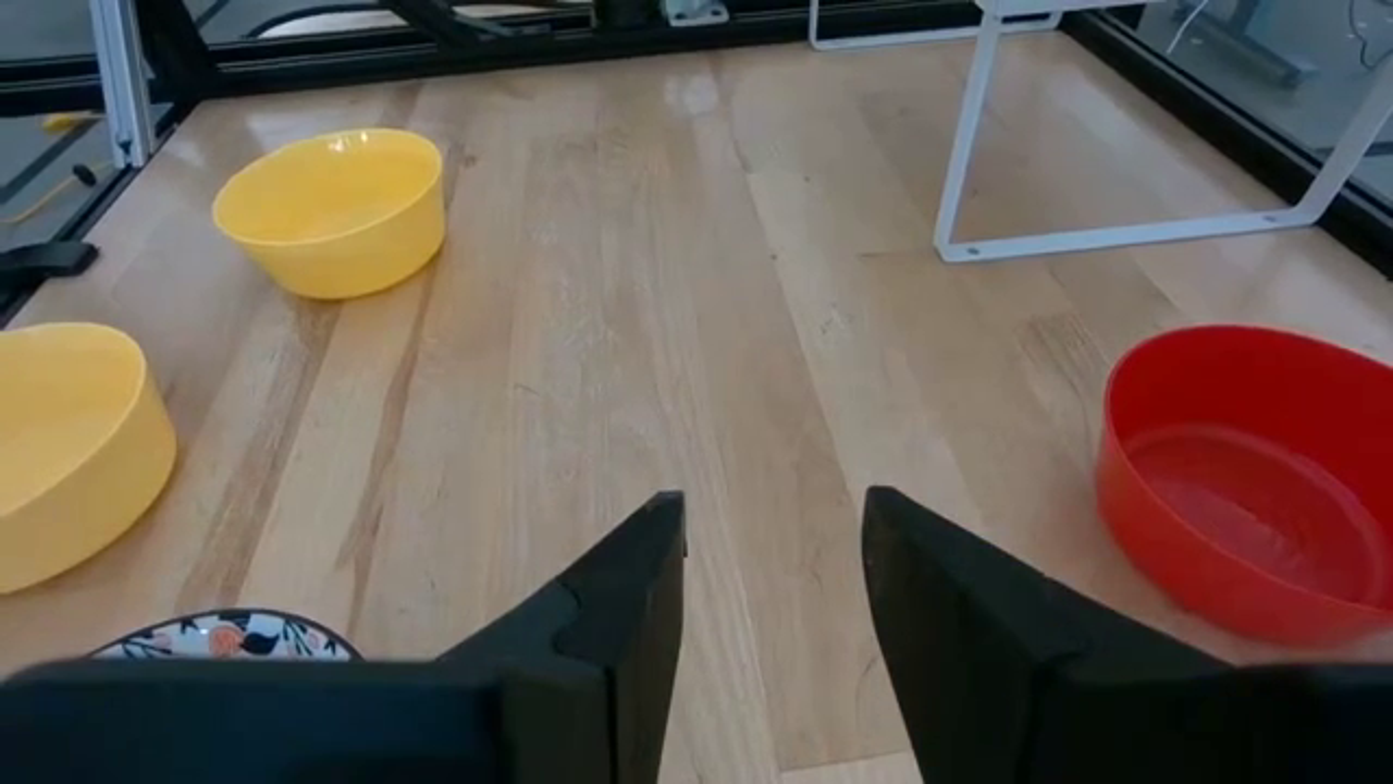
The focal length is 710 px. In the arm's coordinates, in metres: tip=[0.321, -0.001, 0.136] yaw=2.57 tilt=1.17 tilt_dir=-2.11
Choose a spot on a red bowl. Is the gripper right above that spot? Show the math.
Red bowl: pixel (1246, 456)
Going straight down, the gripper lands: below the image
Error right in the image ≈ 0.198 m
Error up in the image ≈ 0.120 m
Image right, in the arm's axes = (cos(yaw), sin(yaw)) = (cos(2.57), sin(2.57)) = (-0.841, 0.541)
Image up, in the arm's axes = (-sin(yaw), cos(yaw)) = (-0.541, -0.841)
Move = error right · image right + error up · image up = 0.198 · (-0.841, 0.541) + 0.120 · (-0.541, -0.841) = (-0.231, 0.006) m
New position = tip + move = (0.321, -0.001) + (-0.231, 0.006) = (0.090, 0.005) m
Length of the move = √((-0.231)² + 0.006²) = 0.231 m
Lined up (within 0.02 m)? 0.231 ≥ 0.02, so no
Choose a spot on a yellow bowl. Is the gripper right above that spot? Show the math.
Yellow bowl: pixel (331, 210)
Going straight down, the gripper lands: below the image
Error right in the image ≈ -0.248 m
Error up in the image ≈ 0.324 m
Image right, in the arm's axes = (cos(yaw), sin(yaw)) = (cos(2.57), sin(2.57)) = (-0.841, 0.541)
Image up, in the arm's axes = (-sin(yaw), cos(yaw)) = (-0.541, -0.841)
Move = error right · image right + error up · image up = -0.248 · (-0.841, 0.541) + 0.324 · (-0.541, -0.841) = (0.033, -0.407) m
New position = tip + move = (0.321, -0.001) + (0.033, -0.407) = (0.354, -0.408) m
Length of the move = √(0.033² + (-0.407)²) = 0.408 m
Lined up (within 0.02 m)? 0.408 ≥ 0.02, so no
